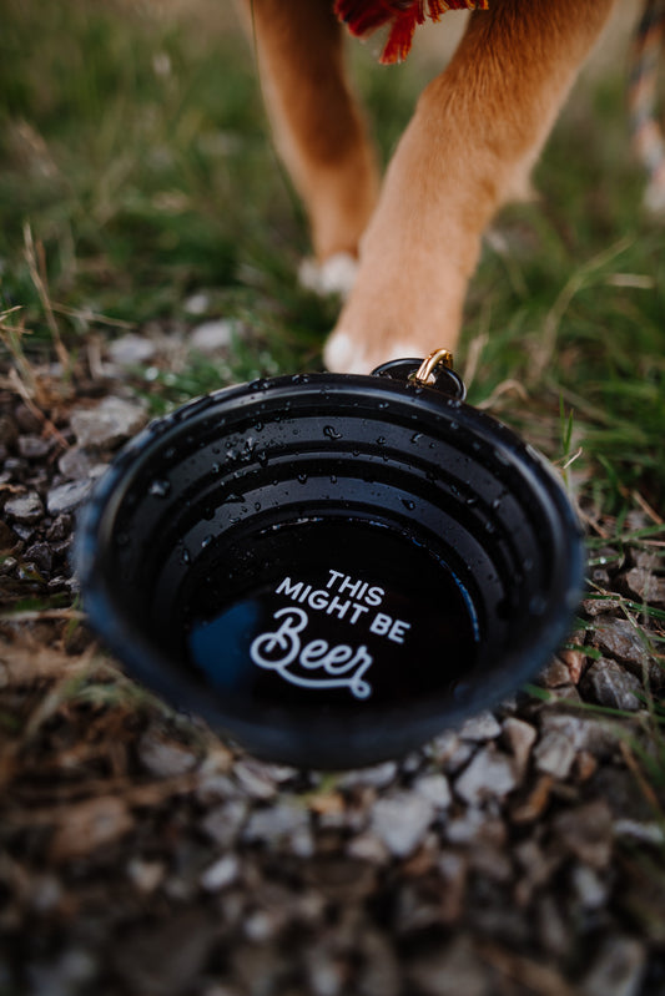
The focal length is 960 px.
Operator: From where this photo was taken, how far away is the black silicone bowl at pixel <331, 562>? Tell me briefly.
Robot: I'd say 26.6 centimetres.
Operator: Estimate how far from the lens the gray stone at pixel <107, 421> is. Tell me briefly.
Robot: Approximately 31.3 centimetres.
Operator: Work out whether pixel <10, 626> or pixel <46, 833> is the more distant one. Tell me briefly.
Robot: pixel <10, 626>
Operator: Camera distance of pixel <524, 514>? Tell me briefly.
Robot: Pixel <524, 514> sits about 23.5 centimetres away.
Operator: Not the pixel distance, the real one: how far is pixel <46, 833> from the gray stone at pixel <107, 421>? Tell me briefly.
Robot: Around 14.4 centimetres, point to point.
Operator: Give the depth of pixel <543, 785> relative to the camera. Tell me briefly.
Robot: Pixel <543, 785> sits about 23.0 centimetres away.
